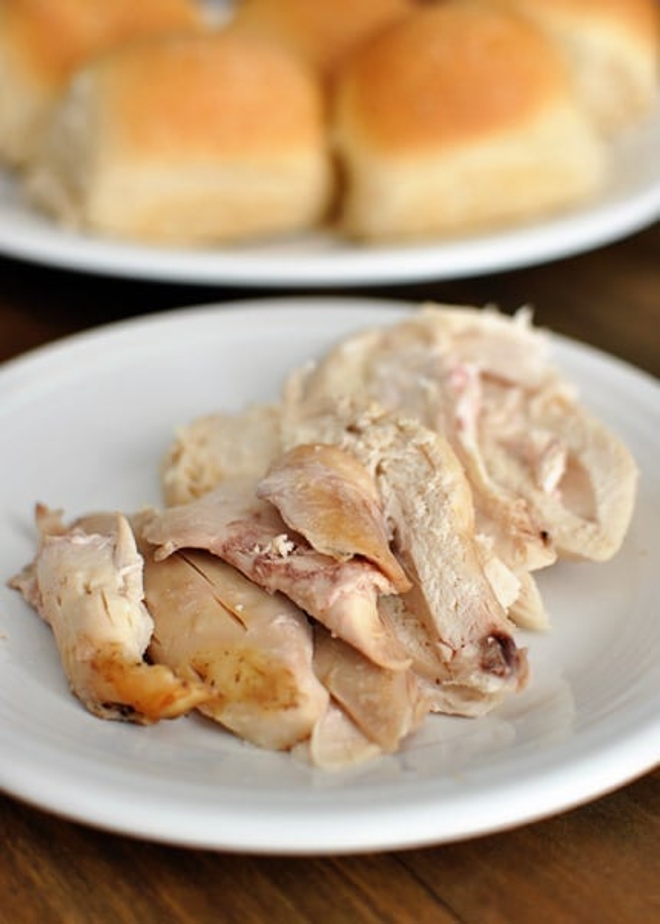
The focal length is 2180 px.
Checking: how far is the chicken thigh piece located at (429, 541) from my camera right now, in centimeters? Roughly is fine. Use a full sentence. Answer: The camera sees the chicken thigh piece located at (429, 541) at a depth of 62 cm.
